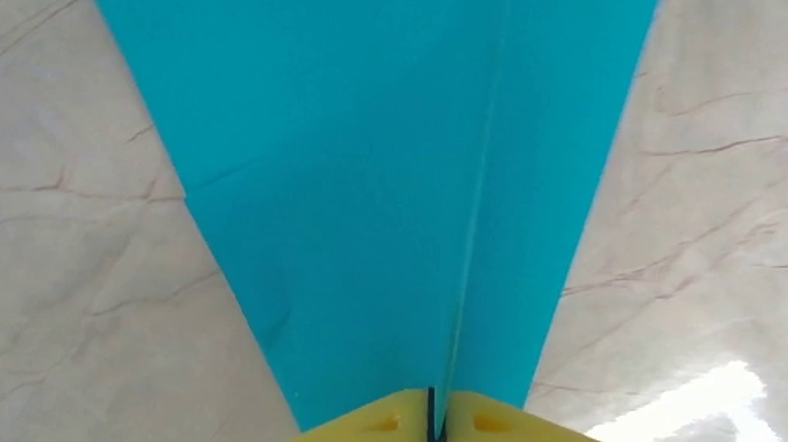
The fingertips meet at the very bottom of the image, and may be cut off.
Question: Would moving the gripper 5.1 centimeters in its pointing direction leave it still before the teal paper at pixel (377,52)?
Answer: no

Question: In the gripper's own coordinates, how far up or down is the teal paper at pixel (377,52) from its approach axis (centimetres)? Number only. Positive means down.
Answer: -4.8

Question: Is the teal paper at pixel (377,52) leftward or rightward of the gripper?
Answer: left

